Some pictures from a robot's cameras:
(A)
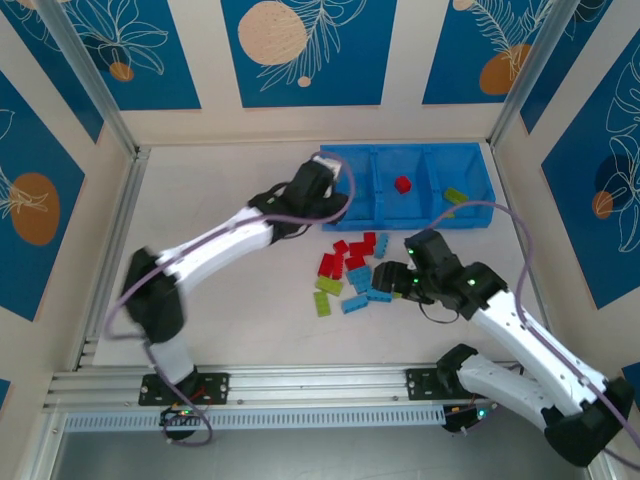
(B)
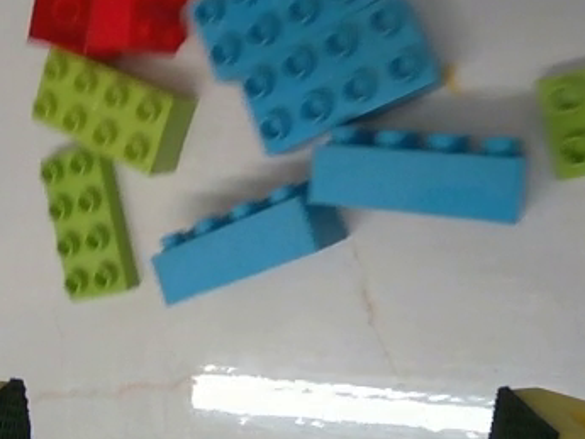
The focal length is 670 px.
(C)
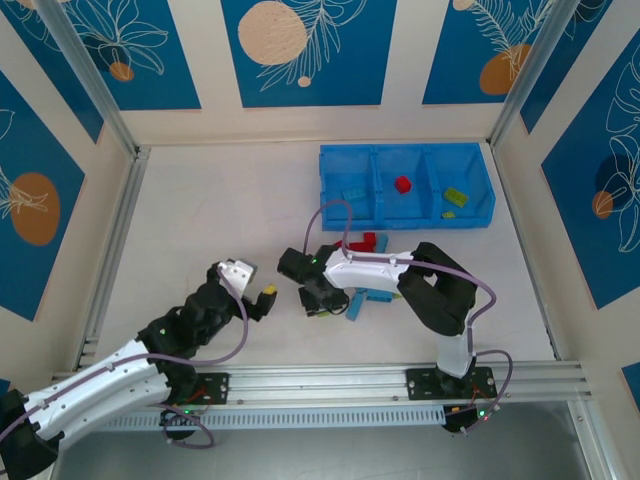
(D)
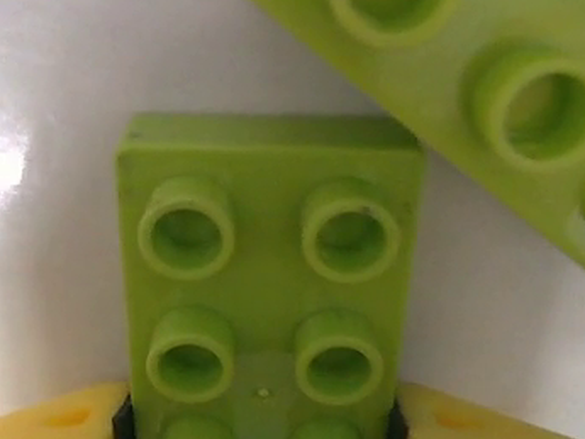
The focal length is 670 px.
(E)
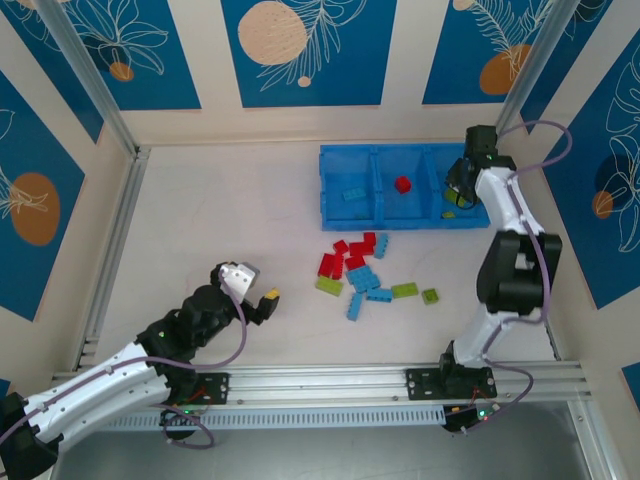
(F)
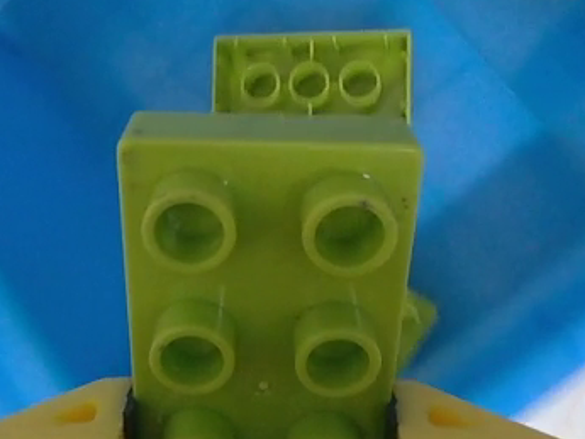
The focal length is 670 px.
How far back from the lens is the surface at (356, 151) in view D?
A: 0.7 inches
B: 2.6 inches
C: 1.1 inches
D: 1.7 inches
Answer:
B
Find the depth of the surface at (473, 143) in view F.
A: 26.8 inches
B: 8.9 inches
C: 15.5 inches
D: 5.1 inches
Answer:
B
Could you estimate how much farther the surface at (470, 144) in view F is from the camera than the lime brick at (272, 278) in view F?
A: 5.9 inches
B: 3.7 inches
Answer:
A
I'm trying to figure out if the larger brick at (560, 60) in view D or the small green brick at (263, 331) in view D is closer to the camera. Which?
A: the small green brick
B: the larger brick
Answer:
B
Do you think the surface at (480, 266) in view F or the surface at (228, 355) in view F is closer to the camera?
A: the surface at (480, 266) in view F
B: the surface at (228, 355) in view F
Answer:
B
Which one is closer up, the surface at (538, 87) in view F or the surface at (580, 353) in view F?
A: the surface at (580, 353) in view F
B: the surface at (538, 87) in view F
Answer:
A
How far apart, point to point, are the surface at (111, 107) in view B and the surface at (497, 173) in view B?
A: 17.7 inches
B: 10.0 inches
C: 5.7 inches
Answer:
C
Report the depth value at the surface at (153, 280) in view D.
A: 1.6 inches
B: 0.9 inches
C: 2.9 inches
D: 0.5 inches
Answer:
C
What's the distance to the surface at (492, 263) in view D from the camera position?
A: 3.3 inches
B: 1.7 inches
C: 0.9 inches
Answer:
A
